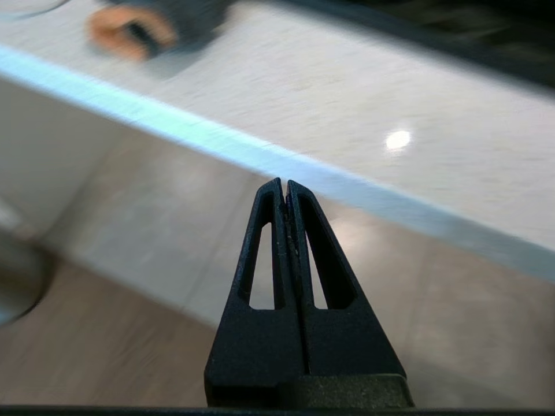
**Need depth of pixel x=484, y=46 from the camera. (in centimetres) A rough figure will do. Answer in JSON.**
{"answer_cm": 34}

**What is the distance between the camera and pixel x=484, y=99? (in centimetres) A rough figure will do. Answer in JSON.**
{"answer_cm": 32}

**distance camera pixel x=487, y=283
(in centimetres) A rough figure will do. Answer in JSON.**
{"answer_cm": 118}

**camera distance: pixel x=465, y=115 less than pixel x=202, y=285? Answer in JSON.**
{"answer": true}

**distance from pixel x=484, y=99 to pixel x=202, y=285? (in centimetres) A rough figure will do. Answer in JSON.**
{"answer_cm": 95}

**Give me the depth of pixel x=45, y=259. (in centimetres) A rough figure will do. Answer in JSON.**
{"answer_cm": 111}

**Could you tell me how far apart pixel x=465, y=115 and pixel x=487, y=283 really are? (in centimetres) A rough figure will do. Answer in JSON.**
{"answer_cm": 104}

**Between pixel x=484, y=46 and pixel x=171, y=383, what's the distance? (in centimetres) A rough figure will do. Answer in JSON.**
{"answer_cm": 100}

